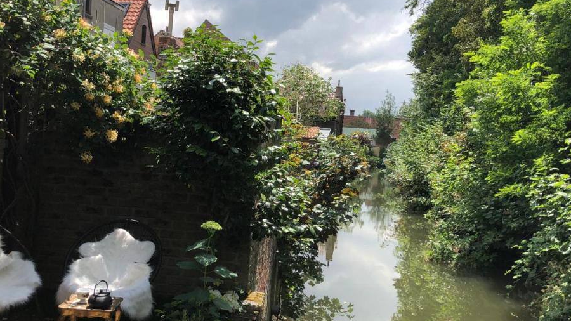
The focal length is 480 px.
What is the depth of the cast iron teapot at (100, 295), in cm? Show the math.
Edge pixels: (102, 280), (102, 309)
Actual size ≈ 23.5 cm
Size in pixels = 309 - 280 = 29 px
Depth = focal length · actual size / size in pixels = 480 · 23.5 / 29 = 389.0 cm
